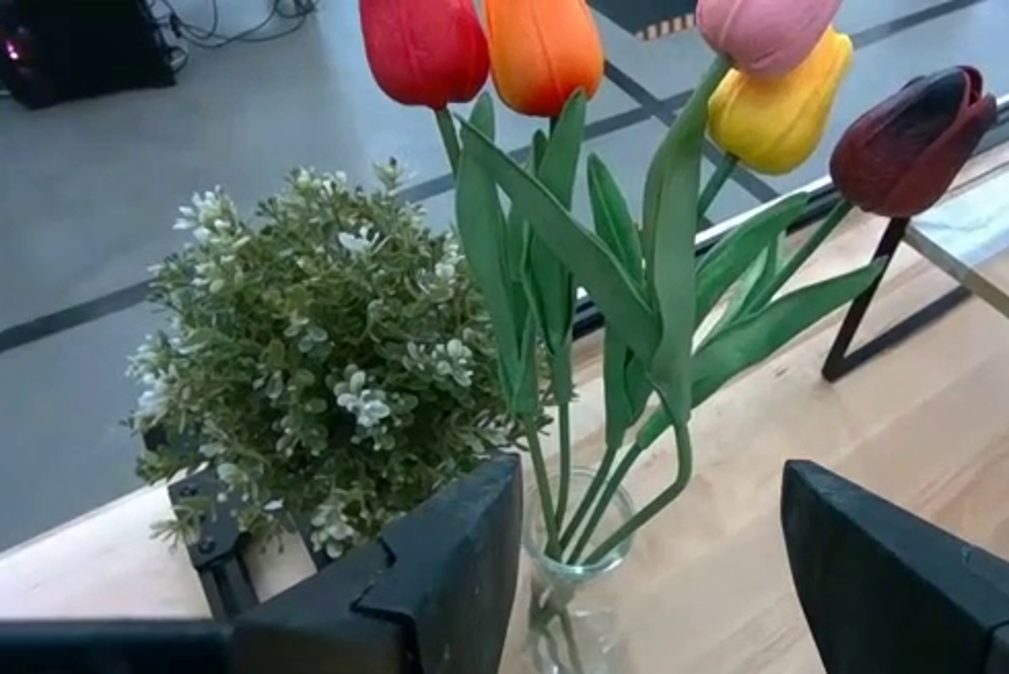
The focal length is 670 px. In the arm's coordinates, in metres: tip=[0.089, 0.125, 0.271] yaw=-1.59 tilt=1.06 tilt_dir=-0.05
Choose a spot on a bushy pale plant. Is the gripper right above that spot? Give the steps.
Bushy pale plant: at (320, 392)
Spot straight below the gripper: below the picture
Offset right in the picture ≈ -0.117 m
Offset up in the picture ≈ 0.112 m
Picture right, in the arm's axes = (cos(yaw), sin(yaw)) = (cos(-1.59), sin(-1.59)) = (-0.019, -1.000)
Picture up, in the arm's axes = (-sin(yaw), cos(yaw)) = (1.000, -0.019)
Move = offset right * picture right + offset up * picture up = -0.117 * (-0.019, -1.000) + 0.112 * (1.000, -0.019) = (0.114, 0.115) m
New position = tip + move = (0.089, 0.125) + (0.114, 0.115) = (0.203, 0.240) m
Length of the move = sqrt(0.114^2 + 0.115^2) = 0.162 m
Lined up (within 0.02 m)? 0.162 >= 0.02, so no
